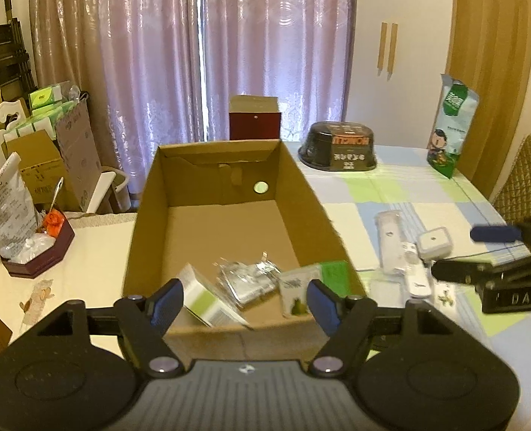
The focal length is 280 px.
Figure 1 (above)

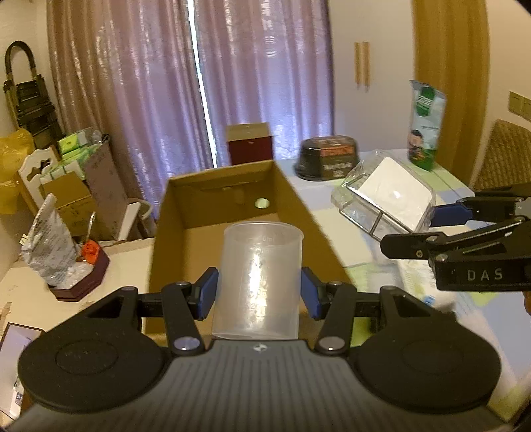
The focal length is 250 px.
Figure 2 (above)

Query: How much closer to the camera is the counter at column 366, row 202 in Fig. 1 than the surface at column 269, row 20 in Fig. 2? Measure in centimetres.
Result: 58.3 centimeters
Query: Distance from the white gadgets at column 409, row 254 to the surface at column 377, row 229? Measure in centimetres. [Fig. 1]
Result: 8.7 centimeters
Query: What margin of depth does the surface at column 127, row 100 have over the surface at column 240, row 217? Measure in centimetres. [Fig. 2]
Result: 74.8 centimeters
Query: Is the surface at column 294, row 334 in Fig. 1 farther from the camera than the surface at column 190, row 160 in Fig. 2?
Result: no
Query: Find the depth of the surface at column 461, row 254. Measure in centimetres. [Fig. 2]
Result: 9.1 centimeters
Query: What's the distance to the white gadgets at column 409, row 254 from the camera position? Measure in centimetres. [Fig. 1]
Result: 43.0 centimeters
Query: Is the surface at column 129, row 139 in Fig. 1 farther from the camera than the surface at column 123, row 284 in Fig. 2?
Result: yes
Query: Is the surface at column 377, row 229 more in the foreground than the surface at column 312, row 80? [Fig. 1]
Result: yes
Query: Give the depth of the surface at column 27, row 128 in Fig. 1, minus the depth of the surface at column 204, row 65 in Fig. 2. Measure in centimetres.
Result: -57.5 centimeters
